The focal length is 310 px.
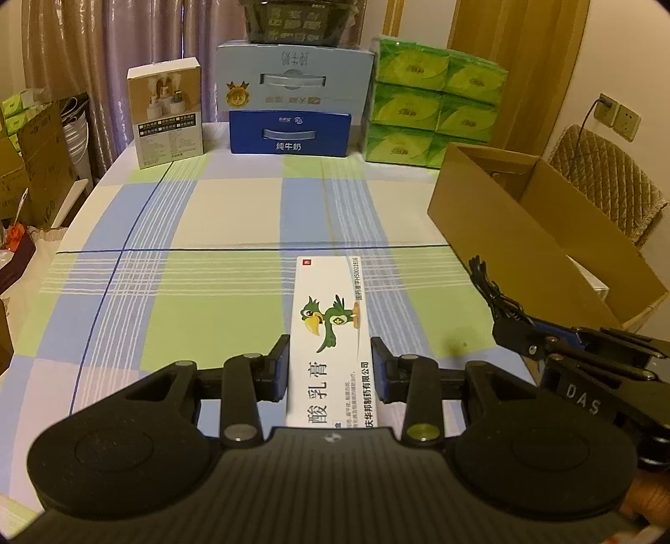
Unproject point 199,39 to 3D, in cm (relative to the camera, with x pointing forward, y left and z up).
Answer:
(104.1, 60.4, 103.9)

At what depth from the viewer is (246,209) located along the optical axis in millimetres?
439

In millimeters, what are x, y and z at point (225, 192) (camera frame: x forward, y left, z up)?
(464, 170, 119)

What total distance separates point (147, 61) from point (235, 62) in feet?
3.72

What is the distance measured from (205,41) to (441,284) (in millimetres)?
1444

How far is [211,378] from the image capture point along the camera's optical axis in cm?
9.2

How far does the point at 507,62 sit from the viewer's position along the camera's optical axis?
632mm

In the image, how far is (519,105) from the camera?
73.9cm

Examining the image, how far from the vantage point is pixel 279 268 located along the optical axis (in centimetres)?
36.8

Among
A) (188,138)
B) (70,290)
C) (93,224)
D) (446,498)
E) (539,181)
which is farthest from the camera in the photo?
(188,138)

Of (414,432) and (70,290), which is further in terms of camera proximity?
(70,290)

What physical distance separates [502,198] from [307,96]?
0.38 metres

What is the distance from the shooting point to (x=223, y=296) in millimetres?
326

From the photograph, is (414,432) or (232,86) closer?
(414,432)

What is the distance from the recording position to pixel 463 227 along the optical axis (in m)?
0.40

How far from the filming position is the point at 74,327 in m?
0.26

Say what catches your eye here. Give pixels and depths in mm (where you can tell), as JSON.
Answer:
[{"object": "cable", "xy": [483, 284]}, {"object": "checked cloth", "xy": [235, 218], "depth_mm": 421}, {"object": "long white ointment box", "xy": [331, 318], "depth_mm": 150}, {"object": "beige product box", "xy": [170, 113], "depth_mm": 448}]

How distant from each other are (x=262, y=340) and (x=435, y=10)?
0.91m
